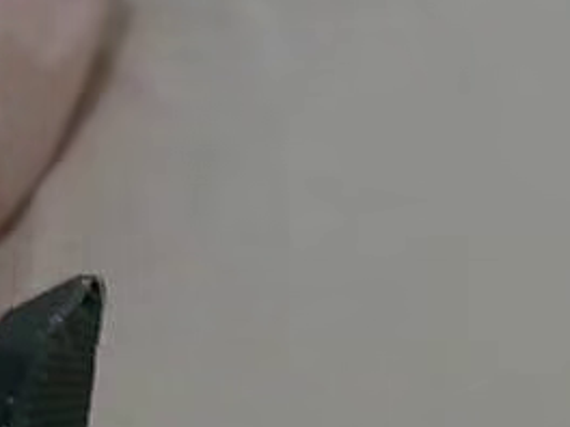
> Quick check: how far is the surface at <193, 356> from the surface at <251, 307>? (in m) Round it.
0.03 m
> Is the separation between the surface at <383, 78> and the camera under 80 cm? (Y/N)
Y
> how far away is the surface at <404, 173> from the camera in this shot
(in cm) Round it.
39 cm
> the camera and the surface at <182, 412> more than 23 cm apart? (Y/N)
Y
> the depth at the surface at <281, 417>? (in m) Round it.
0.31 m
